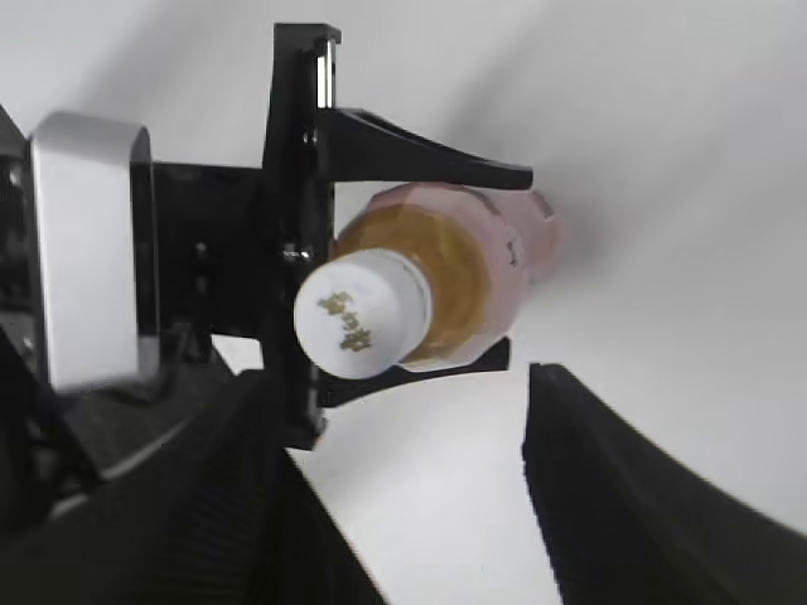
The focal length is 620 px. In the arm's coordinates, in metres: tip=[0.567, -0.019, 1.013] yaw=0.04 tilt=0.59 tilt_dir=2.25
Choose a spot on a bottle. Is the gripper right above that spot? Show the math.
Bottle: pixel (467, 271)
Where the gripper would land: (508, 358)
Error right in the image ≈ 0.001 m
Error up in the image ≈ 0.029 m
Image right, in the arm's axes = (cos(yaw), sin(yaw)) = (cos(0.04), sin(0.04)) = (0.999, 0.040)
Image up, in the arm's axes = (-sin(yaw), cos(yaw)) = (-0.040, 0.999)
Move = error right × image right + error up × image up = 0.001 × (0.999, 0.040) + 0.029 × (-0.040, 0.999) = (0.000, 0.029) m
Goal = tip + move = (0.567, -0.019) + (0.000, 0.029) = (0.567, 0.010) m
Length of the move = √(0.000² + 0.029²) = 0.029 m
Lined up (within 0.02 m)? 0.029 ≥ 0.02, so no
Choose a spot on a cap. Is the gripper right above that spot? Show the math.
Cap: pixel (363, 314)
Where the gripper would land: (508, 358)
Error right in the image ≈ -0.013 m
Error up in the image ≈ 0.019 m
Image right, in the arm's axes = (cos(yaw), sin(yaw)) = (cos(0.04), sin(0.04)) = (0.999, 0.040)
Image up, in the arm's axes = (-sin(yaw), cos(yaw)) = (-0.040, 0.999)
Move = error right × image right + error up × image up = -0.013 × (0.999, 0.040) + 0.019 × (-0.040, 0.999) = (-0.014, 0.018) m
Goal = tip + move = (0.567, -0.019) + (-0.014, 0.018) = (0.553, -0.001) m
Length of the move = √((-0.014)² + 0.018²) = 0.023 m
Lined up (within 0.02 m)? 0.023 ≥ 0.02, so no
